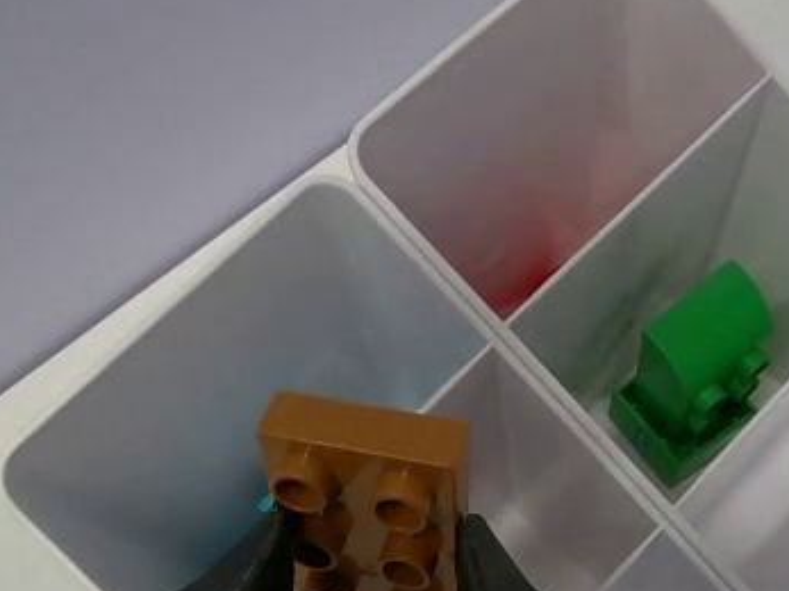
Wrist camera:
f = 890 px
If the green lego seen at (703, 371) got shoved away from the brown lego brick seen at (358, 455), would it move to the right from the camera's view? yes
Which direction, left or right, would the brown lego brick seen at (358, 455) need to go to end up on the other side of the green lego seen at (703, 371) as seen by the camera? right
